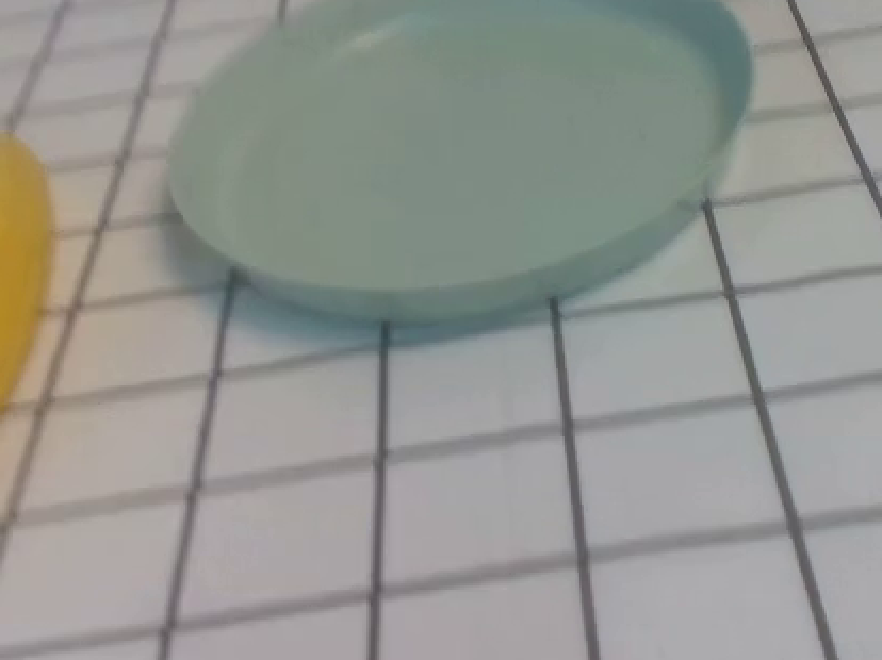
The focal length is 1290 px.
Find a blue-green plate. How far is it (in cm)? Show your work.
Location: (463, 139)
Edges: (170, 188), (748, 91)
Size in pixels = √((748 − 170)² + (188 − 91)²) = 586 px
Real size ≈ 18.2 cm
Depth = focal length × real size ÷ size in pixels = 1290 × 18.2 ÷ 586 = 40.1 cm
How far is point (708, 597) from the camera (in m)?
0.285
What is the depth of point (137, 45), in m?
0.519
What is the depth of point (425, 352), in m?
0.357
